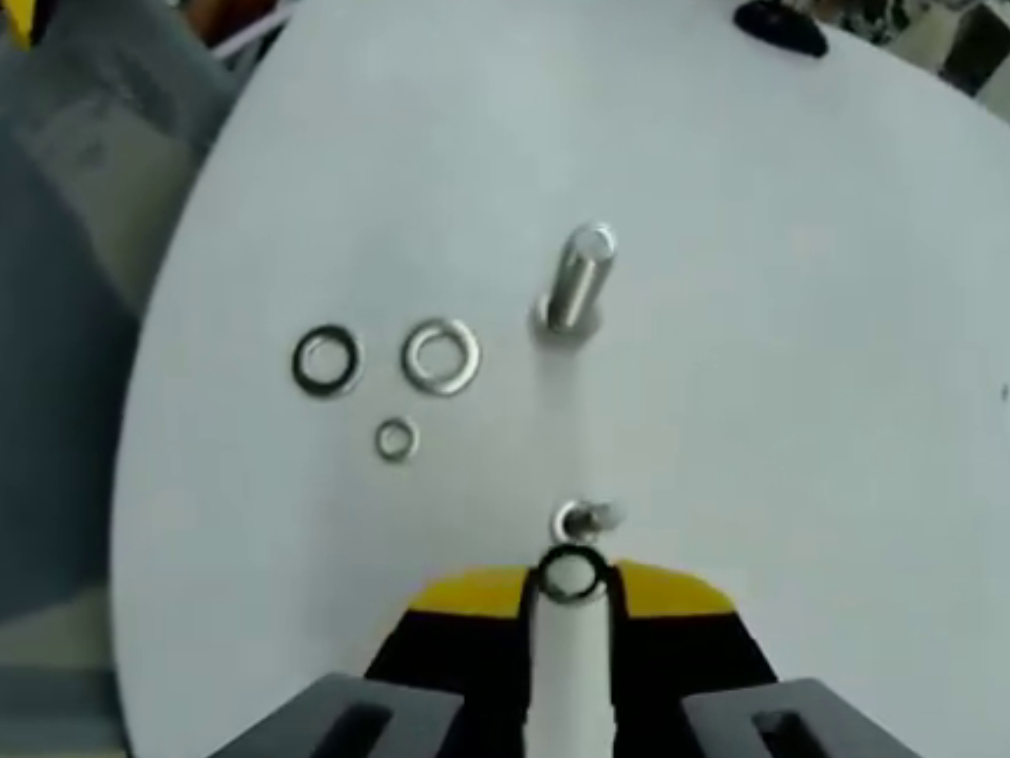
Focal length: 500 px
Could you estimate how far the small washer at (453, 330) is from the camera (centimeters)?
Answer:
About 22.7 cm.
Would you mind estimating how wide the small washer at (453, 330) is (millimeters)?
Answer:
My estimate is 36 mm.
